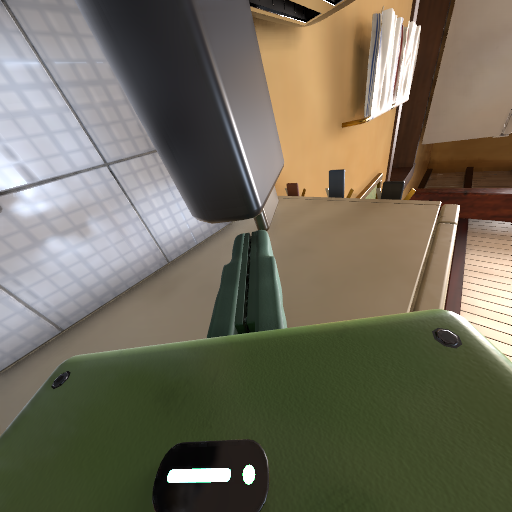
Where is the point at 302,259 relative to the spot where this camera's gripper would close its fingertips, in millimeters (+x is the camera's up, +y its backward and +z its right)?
(-23, -103, 63)

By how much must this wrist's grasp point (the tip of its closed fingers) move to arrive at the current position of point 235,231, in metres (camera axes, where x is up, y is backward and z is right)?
(0.030, -0.222, -0.039)

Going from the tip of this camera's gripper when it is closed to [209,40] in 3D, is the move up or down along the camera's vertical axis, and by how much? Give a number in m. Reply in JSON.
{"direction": "up", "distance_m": 0.060}

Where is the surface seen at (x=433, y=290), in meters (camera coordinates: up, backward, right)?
(-0.032, -0.171, 0.163)

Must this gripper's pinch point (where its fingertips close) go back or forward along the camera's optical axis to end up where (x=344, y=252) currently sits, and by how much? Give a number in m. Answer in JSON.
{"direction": "forward", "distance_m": 0.095}

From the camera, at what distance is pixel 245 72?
0.338 feet

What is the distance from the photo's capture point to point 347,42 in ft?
1.913

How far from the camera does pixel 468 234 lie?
2250mm

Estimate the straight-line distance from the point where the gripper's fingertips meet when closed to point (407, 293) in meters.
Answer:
0.154

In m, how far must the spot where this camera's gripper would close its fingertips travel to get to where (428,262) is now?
0.195

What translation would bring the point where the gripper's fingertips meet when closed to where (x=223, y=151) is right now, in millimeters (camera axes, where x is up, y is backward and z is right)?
(29, 61, -14)

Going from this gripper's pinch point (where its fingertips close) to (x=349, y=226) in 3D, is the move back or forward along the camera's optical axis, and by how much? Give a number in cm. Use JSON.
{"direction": "forward", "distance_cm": 14.1}

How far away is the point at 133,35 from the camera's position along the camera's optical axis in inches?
2.72

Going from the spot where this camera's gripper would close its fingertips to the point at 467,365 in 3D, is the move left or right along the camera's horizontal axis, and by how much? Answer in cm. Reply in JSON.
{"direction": "right", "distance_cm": 3.9}

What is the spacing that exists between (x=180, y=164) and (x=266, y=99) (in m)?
0.101

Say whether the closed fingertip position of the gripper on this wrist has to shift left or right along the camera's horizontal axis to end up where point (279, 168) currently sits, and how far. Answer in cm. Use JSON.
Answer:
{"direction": "right", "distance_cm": 2.1}

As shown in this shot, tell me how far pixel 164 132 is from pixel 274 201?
99 mm

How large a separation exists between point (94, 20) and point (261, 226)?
120mm

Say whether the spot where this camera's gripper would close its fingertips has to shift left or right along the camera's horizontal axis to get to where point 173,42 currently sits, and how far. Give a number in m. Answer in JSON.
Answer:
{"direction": "left", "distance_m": 0.028}

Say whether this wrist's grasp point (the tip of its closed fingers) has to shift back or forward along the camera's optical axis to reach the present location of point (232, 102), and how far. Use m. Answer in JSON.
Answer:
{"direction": "back", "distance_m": 0.065}
